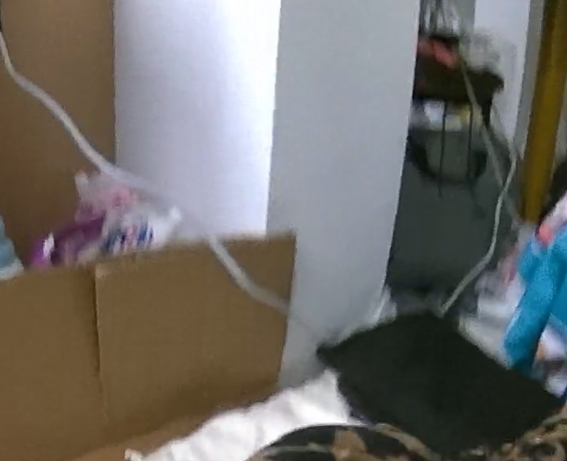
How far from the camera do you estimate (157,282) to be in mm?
597

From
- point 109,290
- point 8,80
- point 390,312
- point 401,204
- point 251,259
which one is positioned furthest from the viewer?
point 401,204

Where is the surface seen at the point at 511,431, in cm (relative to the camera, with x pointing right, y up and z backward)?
(28.2, -22.4, -65.8)

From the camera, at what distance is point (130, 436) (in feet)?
2.110

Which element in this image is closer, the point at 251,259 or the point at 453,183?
the point at 251,259

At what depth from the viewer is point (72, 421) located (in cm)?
59.1

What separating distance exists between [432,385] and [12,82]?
0.674 metres

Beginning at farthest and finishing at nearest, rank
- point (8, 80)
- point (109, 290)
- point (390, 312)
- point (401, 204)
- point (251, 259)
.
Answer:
point (401, 204), point (390, 312), point (8, 80), point (251, 259), point (109, 290)

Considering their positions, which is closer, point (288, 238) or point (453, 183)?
point (288, 238)

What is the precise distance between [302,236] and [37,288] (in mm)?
318

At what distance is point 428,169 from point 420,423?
1.802 feet

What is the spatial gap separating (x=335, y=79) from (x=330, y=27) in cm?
6.2

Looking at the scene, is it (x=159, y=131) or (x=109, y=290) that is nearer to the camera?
(x=109, y=290)

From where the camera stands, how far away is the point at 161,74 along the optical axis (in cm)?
77.2

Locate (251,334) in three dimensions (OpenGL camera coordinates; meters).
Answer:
(-0.037, -0.122, -0.699)

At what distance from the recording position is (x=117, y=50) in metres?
0.846

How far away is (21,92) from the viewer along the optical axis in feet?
2.476

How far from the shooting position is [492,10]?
204.1cm

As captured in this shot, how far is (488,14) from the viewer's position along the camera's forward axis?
206.3cm

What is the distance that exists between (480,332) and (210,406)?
0.473m

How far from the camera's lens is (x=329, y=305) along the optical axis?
2.595ft

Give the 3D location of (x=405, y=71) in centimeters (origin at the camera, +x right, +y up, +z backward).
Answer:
(16.0, 20.9, -75.3)

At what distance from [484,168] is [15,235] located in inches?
32.90
